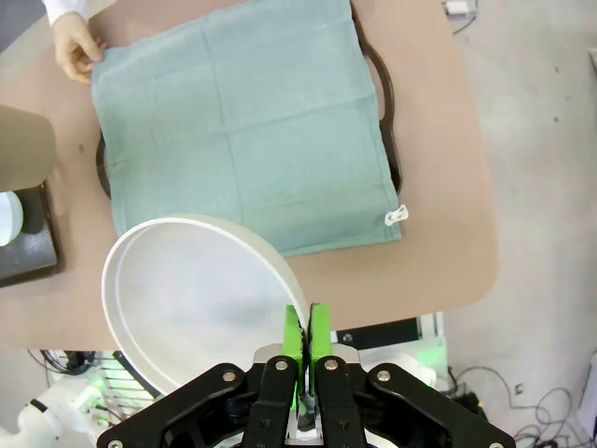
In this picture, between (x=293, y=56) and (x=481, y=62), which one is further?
(x=481, y=62)

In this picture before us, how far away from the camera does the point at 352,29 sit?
1.179 feet

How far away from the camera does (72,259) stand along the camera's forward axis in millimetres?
571

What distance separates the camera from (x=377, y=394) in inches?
3.71

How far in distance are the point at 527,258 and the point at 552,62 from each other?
80.4 cm

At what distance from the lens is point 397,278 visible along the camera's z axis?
42.7cm

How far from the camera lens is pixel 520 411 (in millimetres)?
1226

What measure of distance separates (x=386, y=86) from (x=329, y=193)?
154mm

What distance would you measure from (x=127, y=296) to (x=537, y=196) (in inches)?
54.07

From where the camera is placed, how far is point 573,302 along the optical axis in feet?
3.554

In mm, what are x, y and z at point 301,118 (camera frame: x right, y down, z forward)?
(14, -144, 404)

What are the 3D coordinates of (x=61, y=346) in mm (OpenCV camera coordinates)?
(-546, 268, 651)

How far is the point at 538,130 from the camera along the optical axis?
100.1 centimetres

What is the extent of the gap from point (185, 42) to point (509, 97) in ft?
3.806

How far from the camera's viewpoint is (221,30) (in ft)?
1.290

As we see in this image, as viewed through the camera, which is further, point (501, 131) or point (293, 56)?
point (501, 131)
